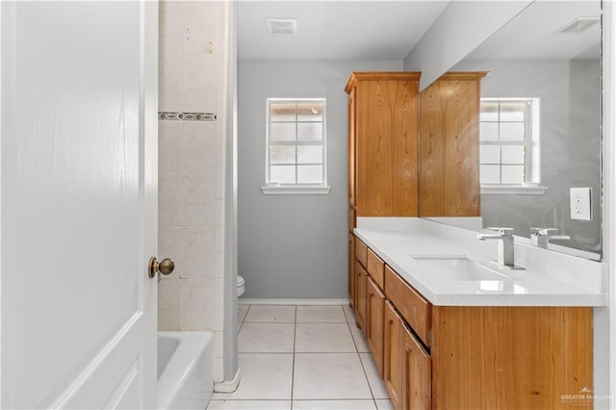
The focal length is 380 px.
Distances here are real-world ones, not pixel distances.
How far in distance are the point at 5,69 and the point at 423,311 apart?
1.31 m

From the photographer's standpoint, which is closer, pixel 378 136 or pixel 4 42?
pixel 4 42

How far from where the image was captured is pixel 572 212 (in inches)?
56.6

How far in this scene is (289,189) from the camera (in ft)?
12.5

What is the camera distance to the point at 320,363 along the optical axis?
2.49 m

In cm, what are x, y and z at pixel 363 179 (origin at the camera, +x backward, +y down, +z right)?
(-325, -22, 47)

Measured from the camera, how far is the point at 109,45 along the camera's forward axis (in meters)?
0.79

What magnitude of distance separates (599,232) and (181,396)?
1.70m

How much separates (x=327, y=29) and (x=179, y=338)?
256 centimetres

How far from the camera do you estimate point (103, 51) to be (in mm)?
765

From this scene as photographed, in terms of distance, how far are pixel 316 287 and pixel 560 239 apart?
2.61 m

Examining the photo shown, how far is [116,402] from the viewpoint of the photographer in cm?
82

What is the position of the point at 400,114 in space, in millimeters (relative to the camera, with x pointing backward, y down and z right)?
(-3262, -780, 796)

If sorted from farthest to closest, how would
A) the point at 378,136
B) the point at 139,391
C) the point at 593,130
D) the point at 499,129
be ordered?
1. the point at 378,136
2. the point at 499,129
3. the point at 593,130
4. the point at 139,391

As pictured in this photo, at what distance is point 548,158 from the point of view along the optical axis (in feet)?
5.21

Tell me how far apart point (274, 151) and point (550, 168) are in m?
2.74

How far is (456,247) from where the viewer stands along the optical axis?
2.35 metres

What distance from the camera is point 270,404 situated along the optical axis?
2.00 m

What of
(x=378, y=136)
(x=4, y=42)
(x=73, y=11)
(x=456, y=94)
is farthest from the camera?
(x=378, y=136)

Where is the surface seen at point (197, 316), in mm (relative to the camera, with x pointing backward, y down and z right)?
(-2080, 608, -603)

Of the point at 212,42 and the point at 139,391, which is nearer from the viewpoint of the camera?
the point at 139,391

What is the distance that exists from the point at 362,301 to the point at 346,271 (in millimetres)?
974

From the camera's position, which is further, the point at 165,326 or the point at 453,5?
the point at 453,5
